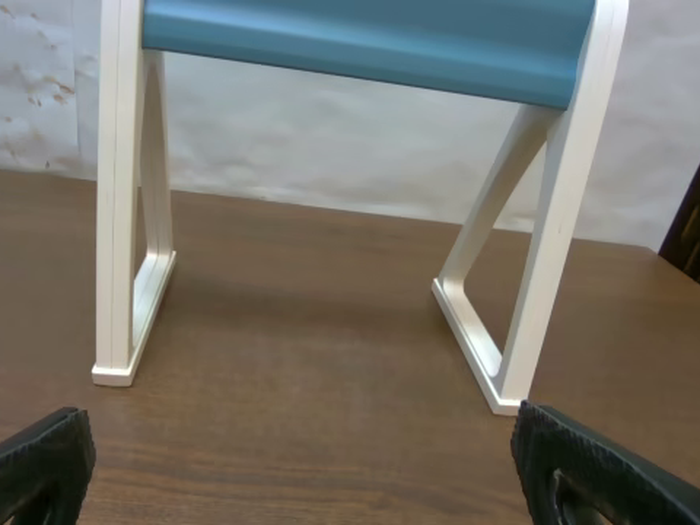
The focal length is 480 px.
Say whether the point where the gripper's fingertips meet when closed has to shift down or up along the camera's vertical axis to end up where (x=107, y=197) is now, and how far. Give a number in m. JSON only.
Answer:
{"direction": "up", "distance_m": 0.074}

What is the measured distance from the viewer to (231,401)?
32.5 cm

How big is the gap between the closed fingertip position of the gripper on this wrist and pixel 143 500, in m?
0.210

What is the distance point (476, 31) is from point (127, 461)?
329 millimetres

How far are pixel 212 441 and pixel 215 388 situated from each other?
0.046 meters

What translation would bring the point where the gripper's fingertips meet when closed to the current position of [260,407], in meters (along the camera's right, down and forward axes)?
(-0.054, 0.065, 0.230)

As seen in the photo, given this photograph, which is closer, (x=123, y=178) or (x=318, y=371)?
(x=123, y=178)

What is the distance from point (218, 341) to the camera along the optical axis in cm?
37.5

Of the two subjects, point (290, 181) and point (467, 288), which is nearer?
point (467, 288)

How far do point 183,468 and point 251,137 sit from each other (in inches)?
16.75

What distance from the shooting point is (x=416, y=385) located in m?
0.379

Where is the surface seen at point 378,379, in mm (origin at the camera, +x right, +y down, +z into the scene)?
(21, 91, 375)

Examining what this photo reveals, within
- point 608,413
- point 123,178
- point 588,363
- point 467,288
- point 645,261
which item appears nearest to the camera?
point 123,178

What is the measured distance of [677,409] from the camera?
0.417 m

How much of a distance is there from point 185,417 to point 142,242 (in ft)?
0.791

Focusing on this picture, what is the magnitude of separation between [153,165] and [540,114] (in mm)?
291

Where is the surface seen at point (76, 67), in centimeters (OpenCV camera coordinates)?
(-31.6, -22.6, 52.4)

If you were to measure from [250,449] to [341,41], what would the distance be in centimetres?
25.3

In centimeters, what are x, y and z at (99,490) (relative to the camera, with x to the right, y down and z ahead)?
(-13.8, 12.6, 25.0)

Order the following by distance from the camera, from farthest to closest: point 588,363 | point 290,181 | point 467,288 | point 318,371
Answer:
point 290,181 → point 467,288 → point 588,363 → point 318,371

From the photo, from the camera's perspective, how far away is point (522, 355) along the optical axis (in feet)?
1.179

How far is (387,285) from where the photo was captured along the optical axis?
1.639ft

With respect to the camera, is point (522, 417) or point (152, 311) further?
point (152, 311)

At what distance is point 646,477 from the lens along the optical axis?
0.070 metres

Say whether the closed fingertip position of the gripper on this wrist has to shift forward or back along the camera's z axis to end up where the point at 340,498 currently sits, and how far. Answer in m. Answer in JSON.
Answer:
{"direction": "forward", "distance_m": 0.183}

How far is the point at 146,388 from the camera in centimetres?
31.8

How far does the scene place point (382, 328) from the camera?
0.433 m
